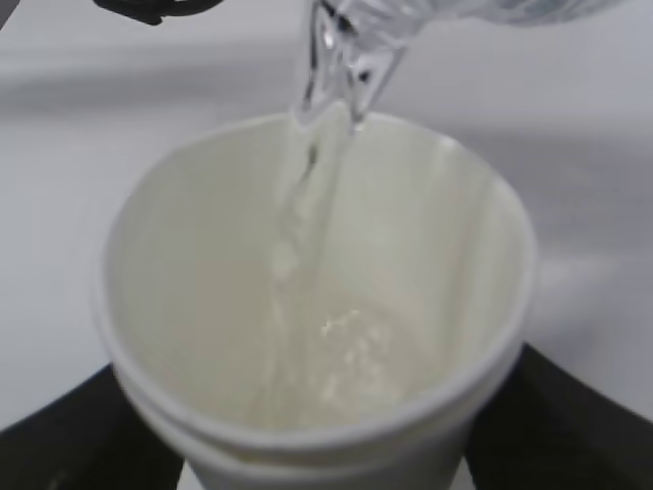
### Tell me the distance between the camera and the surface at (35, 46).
About 38.9 cm from the camera.

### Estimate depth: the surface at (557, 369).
It's roughly 8.8 cm from the lens.

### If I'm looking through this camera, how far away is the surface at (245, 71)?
Around 34.3 cm.

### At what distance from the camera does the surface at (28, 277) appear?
The surface at (28, 277) sits about 21.9 cm away.

